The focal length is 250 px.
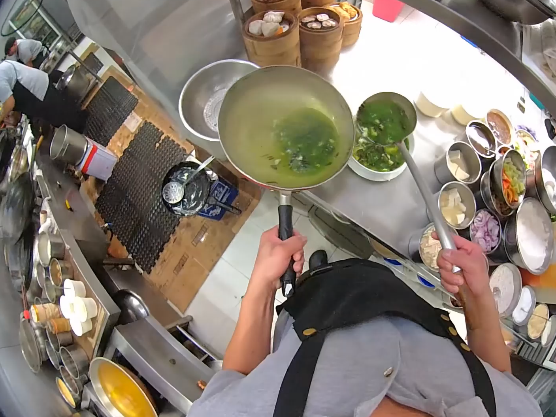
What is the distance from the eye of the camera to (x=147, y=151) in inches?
65.30

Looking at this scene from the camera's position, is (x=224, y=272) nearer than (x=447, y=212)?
No

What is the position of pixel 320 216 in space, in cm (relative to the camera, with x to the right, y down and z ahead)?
(18.6, 3.5, 106.6)

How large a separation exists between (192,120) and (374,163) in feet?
1.625

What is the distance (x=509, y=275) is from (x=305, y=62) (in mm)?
887

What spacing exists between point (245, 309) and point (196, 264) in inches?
47.84

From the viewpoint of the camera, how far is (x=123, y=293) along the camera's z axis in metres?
1.135

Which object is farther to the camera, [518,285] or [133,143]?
[133,143]

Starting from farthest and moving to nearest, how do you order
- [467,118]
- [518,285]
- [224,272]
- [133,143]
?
[133,143], [224,272], [467,118], [518,285]

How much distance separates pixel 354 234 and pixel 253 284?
2.380 feet

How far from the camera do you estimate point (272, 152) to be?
1.771ft

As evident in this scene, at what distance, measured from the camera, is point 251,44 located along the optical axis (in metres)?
0.516

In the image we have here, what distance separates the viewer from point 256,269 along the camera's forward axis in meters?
0.381

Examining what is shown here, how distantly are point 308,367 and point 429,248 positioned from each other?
0.452 metres

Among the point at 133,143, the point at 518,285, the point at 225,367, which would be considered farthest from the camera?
the point at 133,143

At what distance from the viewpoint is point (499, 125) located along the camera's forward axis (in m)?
0.510

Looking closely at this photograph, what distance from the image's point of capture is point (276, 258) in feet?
1.221

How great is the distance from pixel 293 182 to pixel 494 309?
455 millimetres

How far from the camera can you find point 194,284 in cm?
147.8

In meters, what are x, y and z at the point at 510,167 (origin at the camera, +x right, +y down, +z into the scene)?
(0.607, -0.110, 0.420)

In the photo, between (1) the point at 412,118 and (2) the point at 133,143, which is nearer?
(1) the point at 412,118

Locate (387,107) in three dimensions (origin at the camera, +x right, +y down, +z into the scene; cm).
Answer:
(23.4, -22.4, 46.3)

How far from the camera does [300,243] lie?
0.395m
